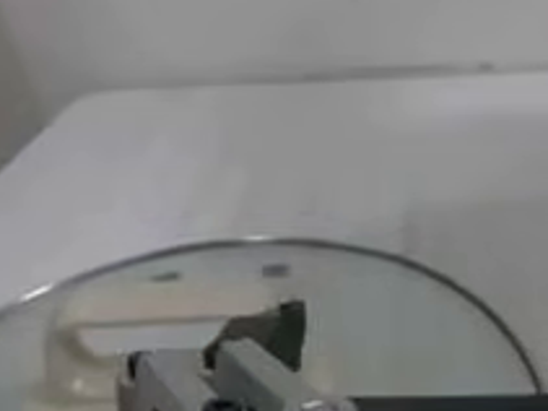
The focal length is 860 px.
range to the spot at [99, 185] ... 57 cm
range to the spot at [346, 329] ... 40 cm
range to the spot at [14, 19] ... 72 cm
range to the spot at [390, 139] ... 58 cm
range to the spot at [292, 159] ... 57 cm
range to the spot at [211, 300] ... 32 cm
